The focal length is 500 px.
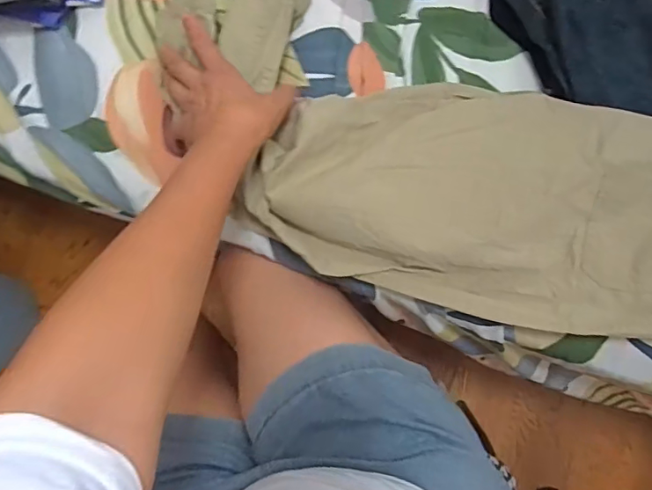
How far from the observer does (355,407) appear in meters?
0.458

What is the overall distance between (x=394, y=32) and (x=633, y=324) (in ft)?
1.250

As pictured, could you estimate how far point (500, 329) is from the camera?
51.2cm

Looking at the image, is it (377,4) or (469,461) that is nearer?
(469,461)

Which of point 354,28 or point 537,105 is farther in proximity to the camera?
point 354,28

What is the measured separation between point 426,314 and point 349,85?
10.05 inches

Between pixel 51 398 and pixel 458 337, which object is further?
pixel 458 337

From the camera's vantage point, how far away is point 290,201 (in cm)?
47.1

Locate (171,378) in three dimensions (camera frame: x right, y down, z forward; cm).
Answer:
(-8.8, 7.6, 32.3)

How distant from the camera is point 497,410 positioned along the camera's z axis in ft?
3.185

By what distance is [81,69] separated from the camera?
548 mm

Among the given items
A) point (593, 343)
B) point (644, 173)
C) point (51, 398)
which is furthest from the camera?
point (593, 343)

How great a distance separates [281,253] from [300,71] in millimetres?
192

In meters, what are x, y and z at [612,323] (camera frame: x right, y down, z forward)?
(0.276, 0.075, 0.462)

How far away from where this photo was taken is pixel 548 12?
1.504ft

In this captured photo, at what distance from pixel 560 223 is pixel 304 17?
1.121 feet

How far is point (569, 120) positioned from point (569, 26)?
0.313 ft

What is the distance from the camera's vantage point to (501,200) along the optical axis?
0.453m

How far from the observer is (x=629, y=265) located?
0.462 metres

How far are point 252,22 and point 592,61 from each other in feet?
1.110

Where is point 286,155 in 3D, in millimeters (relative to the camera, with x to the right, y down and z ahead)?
(-35, -85, 469)

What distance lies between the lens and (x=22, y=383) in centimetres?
27.7

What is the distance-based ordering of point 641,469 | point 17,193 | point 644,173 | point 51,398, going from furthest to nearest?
point 17,193, point 641,469, point 644,173, point 51,398
